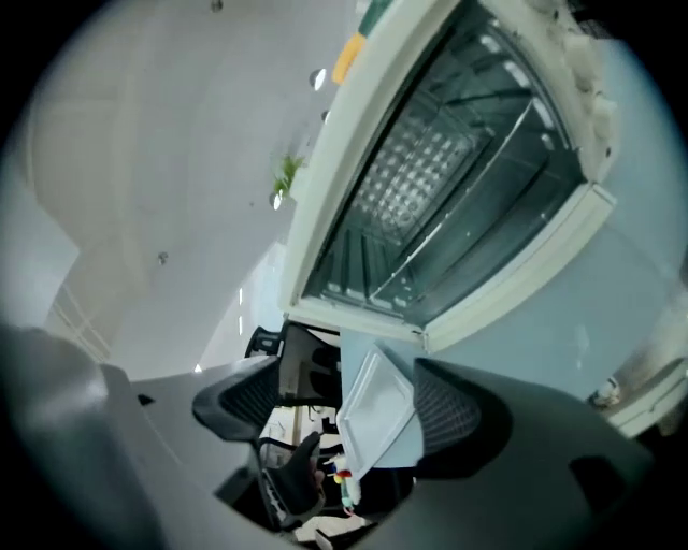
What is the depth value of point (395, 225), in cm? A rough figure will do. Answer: It's about 38 centimetres away.
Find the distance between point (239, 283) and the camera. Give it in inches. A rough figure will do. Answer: Roughly 123 inches.
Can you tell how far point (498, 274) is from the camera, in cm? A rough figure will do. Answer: I'd say 16 centimetres.
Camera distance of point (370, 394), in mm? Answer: Depth: 375 millimetres.
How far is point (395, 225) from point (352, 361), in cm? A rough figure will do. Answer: They're about 46 centimetres apart.
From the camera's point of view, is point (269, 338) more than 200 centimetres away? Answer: no
